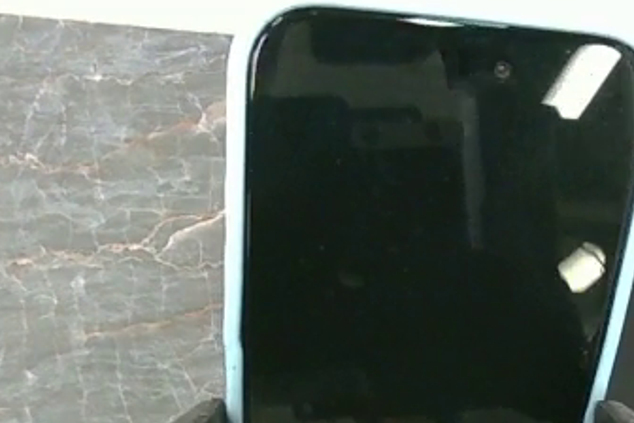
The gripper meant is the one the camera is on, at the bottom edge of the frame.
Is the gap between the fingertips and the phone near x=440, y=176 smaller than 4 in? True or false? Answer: true
